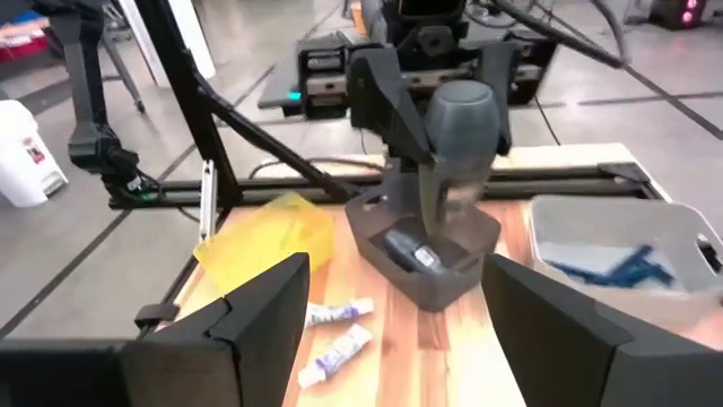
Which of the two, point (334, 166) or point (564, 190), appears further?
point (334, 166)

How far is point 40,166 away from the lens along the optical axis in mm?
2525

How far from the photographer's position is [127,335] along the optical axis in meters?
1.583

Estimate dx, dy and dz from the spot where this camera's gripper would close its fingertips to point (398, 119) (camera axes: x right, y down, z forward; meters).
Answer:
(0.011, -0.069, 0.107)

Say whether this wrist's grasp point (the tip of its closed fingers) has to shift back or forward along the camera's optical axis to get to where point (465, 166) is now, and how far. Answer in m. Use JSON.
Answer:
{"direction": "forward", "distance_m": 0.094}

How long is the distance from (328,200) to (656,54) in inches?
160.11

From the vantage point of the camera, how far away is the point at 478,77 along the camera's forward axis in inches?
9.29

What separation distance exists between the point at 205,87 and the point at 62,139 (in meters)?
3.472

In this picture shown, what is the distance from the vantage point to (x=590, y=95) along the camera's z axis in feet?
9.387

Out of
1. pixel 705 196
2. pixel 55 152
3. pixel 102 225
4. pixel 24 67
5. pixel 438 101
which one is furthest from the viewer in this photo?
pixel 24 67

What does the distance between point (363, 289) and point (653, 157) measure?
94.08 inches

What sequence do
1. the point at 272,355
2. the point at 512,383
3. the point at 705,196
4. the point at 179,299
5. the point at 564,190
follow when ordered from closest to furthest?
the point at 272,355, the point at 512,383, the point at 179,299, the point at 564,190, the point at 705,196

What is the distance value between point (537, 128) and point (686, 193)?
95.6 cm

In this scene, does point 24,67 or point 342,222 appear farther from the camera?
point 24,67

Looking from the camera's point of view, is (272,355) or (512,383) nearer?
(272,355)

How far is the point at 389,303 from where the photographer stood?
1.639 feet

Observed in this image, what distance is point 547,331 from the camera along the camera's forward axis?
74 millimetres

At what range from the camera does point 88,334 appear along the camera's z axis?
1.609 metres

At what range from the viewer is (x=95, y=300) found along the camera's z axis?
177.5 cm

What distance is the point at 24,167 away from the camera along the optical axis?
2.417 m

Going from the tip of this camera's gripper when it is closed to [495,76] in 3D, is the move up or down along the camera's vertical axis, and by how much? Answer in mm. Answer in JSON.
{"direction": "up", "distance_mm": 100}

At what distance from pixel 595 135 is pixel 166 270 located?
8.942ft

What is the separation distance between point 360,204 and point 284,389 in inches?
19.51

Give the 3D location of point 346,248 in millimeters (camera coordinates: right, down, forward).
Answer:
(-25, 69, 596)

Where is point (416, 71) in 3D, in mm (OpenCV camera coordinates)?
(38, -94, 256)

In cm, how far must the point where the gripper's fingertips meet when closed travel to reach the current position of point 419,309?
40.0

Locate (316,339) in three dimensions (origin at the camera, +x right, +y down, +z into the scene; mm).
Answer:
(-57, 171, 468)
